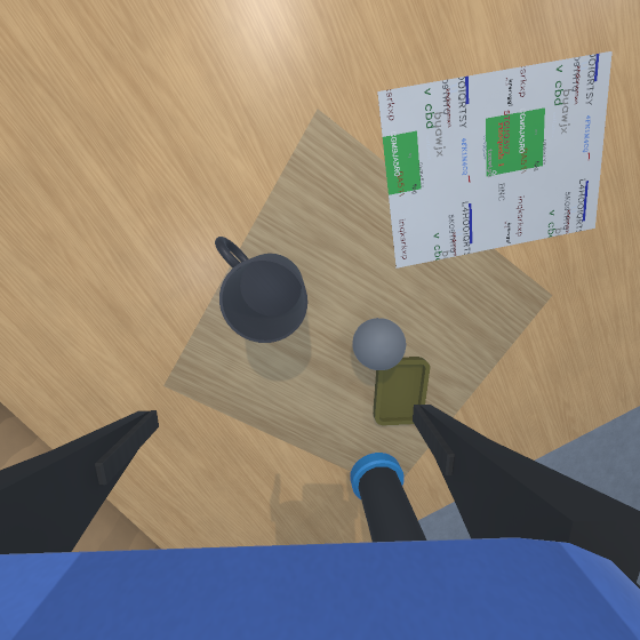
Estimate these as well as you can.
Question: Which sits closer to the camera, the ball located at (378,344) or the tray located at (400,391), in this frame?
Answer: The closer one is the ball.

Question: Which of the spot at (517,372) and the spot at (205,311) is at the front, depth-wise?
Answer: The spot at (205,311) is the nearer one.

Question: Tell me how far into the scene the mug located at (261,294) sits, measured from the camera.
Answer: The camera is 37.4 centimetres from the mug located at (261,294).

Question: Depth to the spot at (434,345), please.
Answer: 42.5 centimetres from the camera.

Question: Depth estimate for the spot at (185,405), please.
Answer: The depth is 41.2 centimetres.

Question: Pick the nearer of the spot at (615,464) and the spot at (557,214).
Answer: The spot at (557,214) is nearer the lens.

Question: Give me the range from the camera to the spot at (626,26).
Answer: 33.4 centimetres or so.

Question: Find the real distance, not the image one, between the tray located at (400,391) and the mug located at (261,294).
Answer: Looks like 26.2 centimetres.

